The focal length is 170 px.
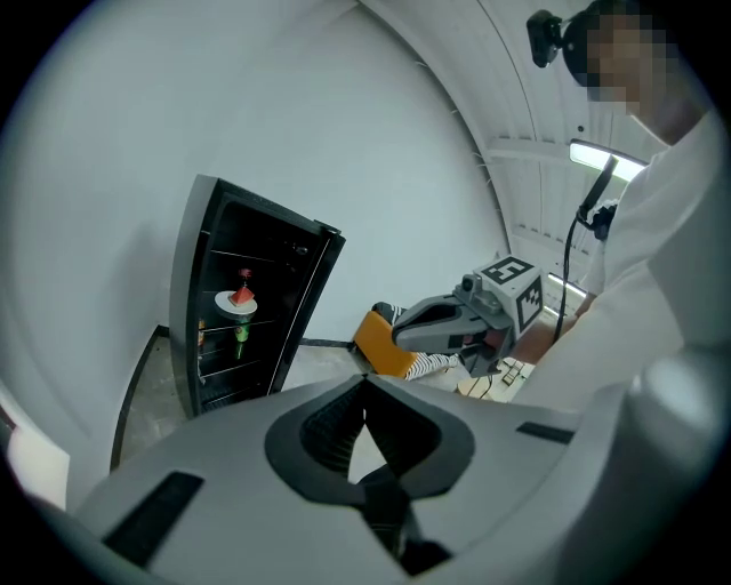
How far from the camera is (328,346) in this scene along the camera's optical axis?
1659 mm

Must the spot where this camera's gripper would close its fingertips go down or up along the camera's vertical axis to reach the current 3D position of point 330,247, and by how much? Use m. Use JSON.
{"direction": "up", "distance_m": 0.199}

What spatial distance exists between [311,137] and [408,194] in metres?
0.838

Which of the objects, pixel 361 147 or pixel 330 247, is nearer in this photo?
pixel 330 247

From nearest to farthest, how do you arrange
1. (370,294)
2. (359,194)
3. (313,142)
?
(313,142) < (359,194) < (370,294)

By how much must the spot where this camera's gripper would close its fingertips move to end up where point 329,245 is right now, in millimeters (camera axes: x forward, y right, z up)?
(432, -126, 207)

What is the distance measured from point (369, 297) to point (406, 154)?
1244 millimetres

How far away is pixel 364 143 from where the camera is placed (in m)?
0.929

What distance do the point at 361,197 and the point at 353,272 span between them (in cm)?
57.8

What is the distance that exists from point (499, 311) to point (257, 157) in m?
1.174

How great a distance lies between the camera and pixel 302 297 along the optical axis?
0.597 meters

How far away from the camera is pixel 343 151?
2.951ft

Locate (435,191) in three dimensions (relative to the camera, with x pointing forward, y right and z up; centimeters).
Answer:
(139.2, 64.3, 93.0)

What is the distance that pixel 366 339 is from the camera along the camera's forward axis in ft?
5.587

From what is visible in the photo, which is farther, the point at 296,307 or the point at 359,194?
the point at 359,194

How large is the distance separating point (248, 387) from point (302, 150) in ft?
4.266

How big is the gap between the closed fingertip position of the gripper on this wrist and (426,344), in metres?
0.089

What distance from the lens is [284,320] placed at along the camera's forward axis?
618 millimetres

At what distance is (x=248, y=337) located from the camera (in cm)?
67.7

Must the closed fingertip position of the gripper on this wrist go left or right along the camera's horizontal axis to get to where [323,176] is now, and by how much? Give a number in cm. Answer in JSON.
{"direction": "left", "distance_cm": 26.5}

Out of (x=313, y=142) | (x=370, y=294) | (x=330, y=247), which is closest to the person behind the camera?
(x=330, y=247)

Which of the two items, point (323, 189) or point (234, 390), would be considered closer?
point (234, 390)

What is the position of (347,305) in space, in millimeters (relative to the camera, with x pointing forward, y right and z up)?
(1522, -160, -120)

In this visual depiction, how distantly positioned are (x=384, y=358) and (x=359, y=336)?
0.346 metres

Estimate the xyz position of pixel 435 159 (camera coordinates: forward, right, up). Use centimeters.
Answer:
(123.0, 61.2, 116.6)

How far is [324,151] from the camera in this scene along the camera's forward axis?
2.791 feet

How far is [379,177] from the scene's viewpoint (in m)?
1.099
